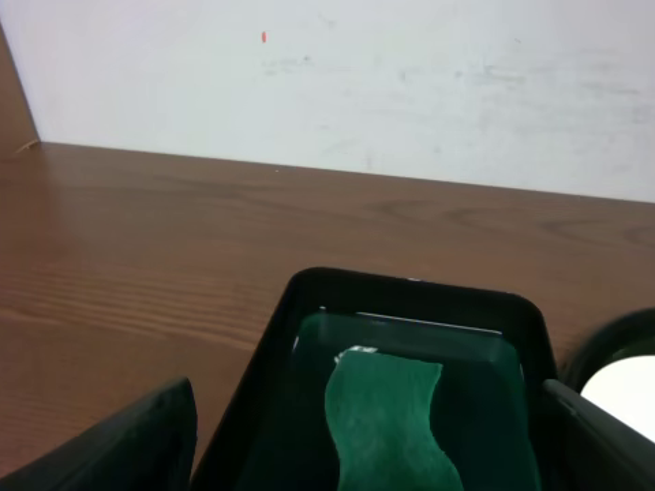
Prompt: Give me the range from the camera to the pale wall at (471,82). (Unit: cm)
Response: 51.6 cm.

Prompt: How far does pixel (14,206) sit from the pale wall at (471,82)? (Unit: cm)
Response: 54.2 cm.

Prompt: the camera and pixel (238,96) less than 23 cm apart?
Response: No.

